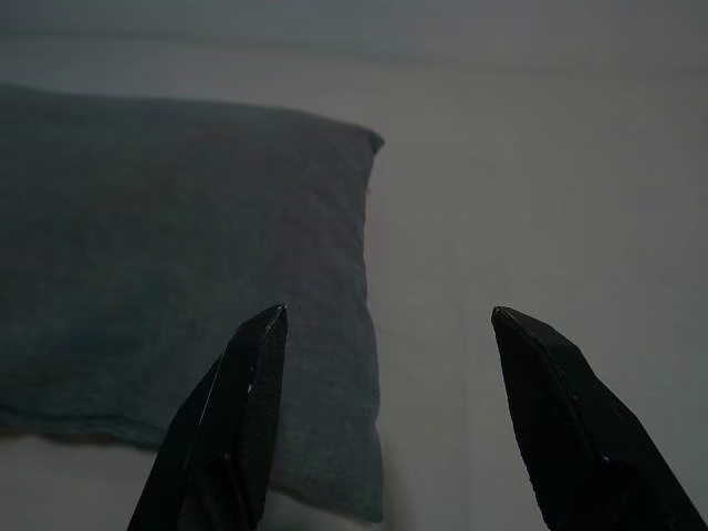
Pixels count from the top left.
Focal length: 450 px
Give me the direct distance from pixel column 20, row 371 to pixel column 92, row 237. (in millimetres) 64mm
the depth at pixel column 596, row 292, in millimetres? 348mm
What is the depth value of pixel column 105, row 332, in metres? 0.19m
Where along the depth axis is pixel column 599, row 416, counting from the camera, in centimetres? 7cm
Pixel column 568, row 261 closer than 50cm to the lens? yes
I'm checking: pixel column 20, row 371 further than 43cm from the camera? no
